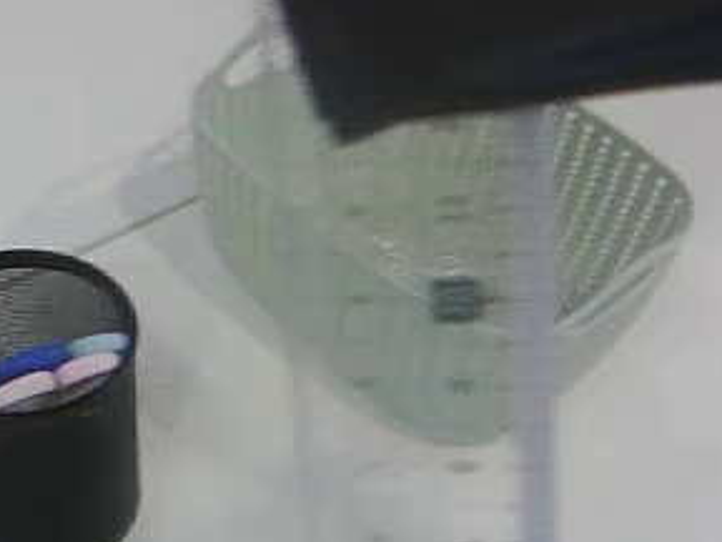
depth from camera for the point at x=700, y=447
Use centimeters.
57.1 cm.

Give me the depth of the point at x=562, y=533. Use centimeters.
Roughly 52.6 cm.

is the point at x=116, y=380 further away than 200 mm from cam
Yep

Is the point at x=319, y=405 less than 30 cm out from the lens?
Nope

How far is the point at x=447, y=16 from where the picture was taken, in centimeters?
About 12.7 cm.

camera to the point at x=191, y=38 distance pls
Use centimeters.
That's 76.4 cm.

